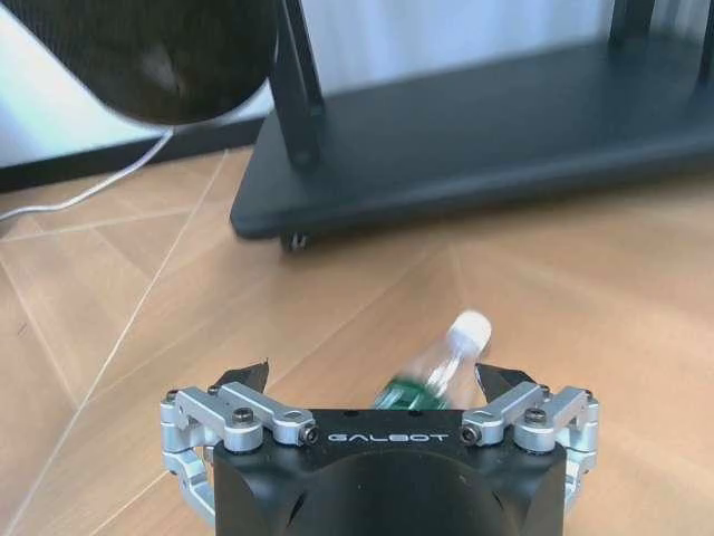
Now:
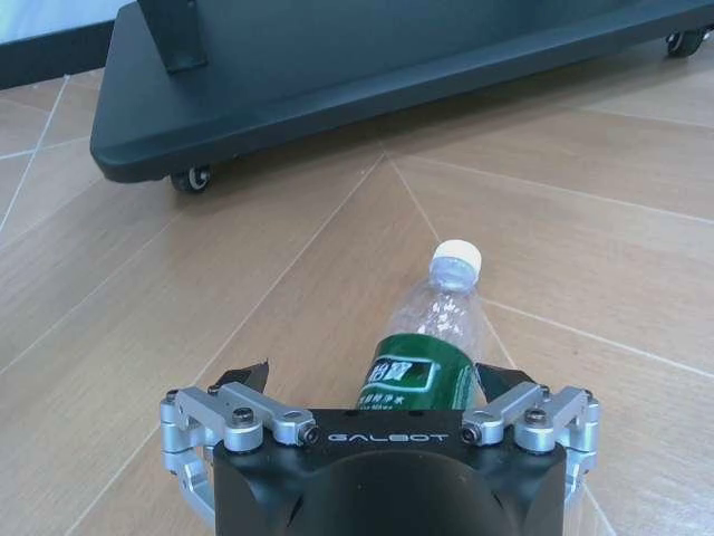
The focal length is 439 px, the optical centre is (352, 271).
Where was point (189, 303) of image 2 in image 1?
[274, 333]
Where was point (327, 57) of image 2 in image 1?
[407, 161]
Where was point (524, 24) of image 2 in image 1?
[575, 144]
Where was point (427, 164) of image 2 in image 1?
[479, 251]
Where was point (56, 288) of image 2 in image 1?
[190, 309]
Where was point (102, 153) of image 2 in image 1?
[236, 219]
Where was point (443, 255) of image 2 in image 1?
[459, 324]
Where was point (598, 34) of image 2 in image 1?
[639, 156]
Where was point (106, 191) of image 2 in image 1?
[235, 244]
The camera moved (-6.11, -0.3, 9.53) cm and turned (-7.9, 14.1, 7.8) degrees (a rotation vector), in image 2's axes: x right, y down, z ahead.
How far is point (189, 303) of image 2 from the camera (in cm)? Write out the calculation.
Match in image 1: (274, 333)
Lens distortion: small
With the camera's turn undone = (274, 333) rotated by (7.9, -14.1, -7.8) degrees = (163, 293)
Shift in x = 163 - 189 = -26 px
Pixels from centre = 163 - 352 = -189 px
Depth = (focal length × move right - pixels from centre × move ahead) / shift = (439 × (-6.11) - (-189) × 9.53) / (-26) = (-2682.29 - (-1801.17)) / (-26) = -881.12 / (-26) = 33.9 cm
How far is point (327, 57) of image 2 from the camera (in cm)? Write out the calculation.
Match in image 1: (407, 161)
Lens distortion: small
With the camera's turn undone = (407, 161) rotated by (7.9, -14.1, -7.8) degrees = (278, 94)
Shift in x = 278 - 327 = -49 px
Pixels from centre = 278 - 352 = -74 px
Depth = (focal length × move right - pixels from centre × move ahead) / shift = (439 × (-6.11) - (-74) × 9.53) / (-49) = (-2682.29 - (-705.22)) / (-49) = -1977.07 / (-49) = 40.3 cm
